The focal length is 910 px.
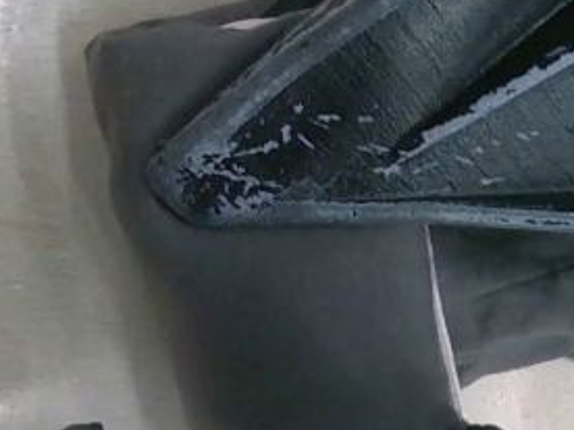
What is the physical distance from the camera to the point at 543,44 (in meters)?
0.125

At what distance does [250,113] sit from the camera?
12.7 cm

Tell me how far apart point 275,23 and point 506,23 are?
0.033 meters

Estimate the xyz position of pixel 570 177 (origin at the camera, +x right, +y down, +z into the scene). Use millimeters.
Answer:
(43, -6, 137)

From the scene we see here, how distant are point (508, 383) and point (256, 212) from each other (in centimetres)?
10.8

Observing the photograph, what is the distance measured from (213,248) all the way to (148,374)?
4.9 cm

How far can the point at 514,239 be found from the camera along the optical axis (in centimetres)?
18.2

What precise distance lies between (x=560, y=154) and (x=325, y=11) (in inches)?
1.64

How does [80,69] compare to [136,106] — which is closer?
[136,106]

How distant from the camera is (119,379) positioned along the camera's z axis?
0.571 ft

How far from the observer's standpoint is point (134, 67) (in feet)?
0.442

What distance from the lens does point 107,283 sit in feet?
0.551

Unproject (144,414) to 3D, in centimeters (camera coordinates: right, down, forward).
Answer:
(-2.8, 3.9, 17.8)

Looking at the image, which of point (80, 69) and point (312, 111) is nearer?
point (312, 111)

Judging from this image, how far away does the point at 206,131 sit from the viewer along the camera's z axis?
12.9cm

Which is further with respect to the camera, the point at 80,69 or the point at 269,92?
the point at 80,69

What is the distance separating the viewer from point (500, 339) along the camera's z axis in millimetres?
188

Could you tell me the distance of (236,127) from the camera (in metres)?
0.128

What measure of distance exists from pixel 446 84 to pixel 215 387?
6.0cm

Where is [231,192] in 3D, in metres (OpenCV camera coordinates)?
(-0.008, -0.003, 0.132)
